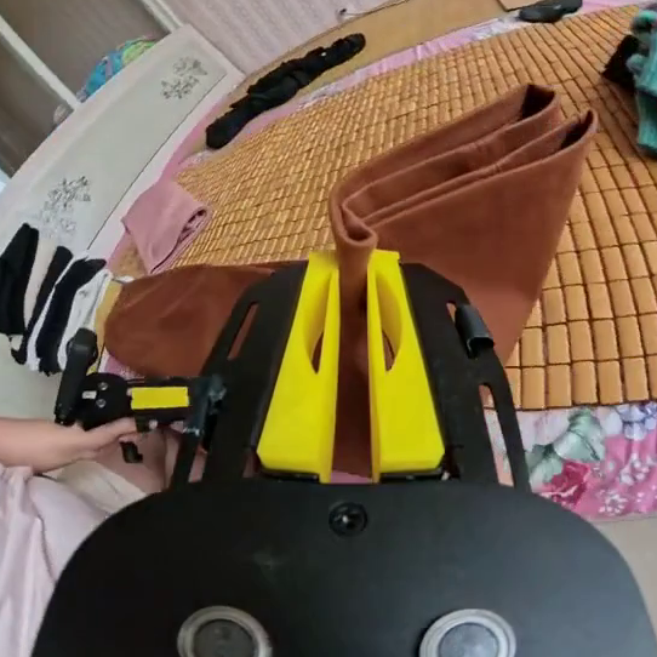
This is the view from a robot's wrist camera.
Is the spot at [252, 35] more than 56 centimeters from where the picture was taken? Format: JSON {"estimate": true}
Along the optical axis, what's the offset from the spot at [314, 150] to the spot at [178, 203]? (in centimeters) Format: JSON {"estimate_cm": 13.5}
Which one's nearer, the spot at [118, 307] or the spot at [567, 298]? Format: JSON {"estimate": "spot at [567, 298]"}
Along the viewing direction, how far away is the spot at [620, 39]? (in centimeters) Format: JSON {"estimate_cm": 31.3}
From where this photo was taken, how far away is the spot at [270, 80]? (in centimeters) Format: JSON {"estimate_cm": 100.8}
Using depth, how far is the spot at [567, 298] from the spot at [270, 80]? (in centimeters) Format: JSON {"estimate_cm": 122.5}
Distance between the spot at [620, 39] and the spot at [252, 35] please
(in centimeters) Format: JSON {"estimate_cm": 180.0}
